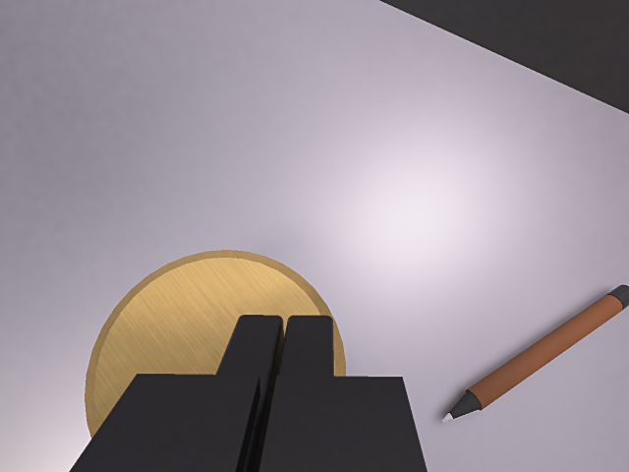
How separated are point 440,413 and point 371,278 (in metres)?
0.08

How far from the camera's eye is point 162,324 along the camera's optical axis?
11.6 centimetres

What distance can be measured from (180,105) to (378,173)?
144 millimetres

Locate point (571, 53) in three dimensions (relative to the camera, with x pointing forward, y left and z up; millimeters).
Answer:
(1686, -1079, 765)

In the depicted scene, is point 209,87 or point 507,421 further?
point 209,87

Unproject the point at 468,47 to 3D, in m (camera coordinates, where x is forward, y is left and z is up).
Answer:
(0.326, -0.125, 0.153)

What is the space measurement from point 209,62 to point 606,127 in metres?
0.30

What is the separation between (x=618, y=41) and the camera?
5.723ft

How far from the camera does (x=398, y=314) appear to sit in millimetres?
237

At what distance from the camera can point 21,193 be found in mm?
241

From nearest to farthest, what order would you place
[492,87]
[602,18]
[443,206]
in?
[443,206], [492,87], [602,18]

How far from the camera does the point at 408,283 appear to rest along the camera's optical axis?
0.24 m

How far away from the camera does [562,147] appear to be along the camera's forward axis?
29.8cm

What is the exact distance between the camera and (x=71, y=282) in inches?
8.85

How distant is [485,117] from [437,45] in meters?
0.07

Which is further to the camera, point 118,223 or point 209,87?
point 209,87

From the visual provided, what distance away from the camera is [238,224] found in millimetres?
248
